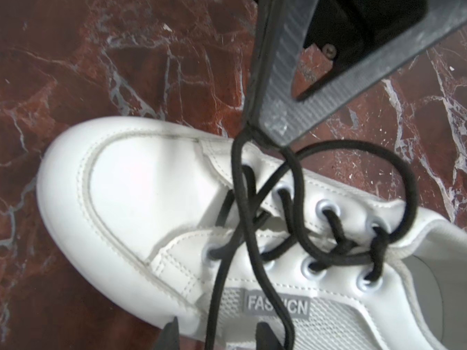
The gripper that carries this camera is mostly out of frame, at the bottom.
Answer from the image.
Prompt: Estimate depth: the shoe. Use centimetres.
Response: 13.9 cm.

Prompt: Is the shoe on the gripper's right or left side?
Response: Right.

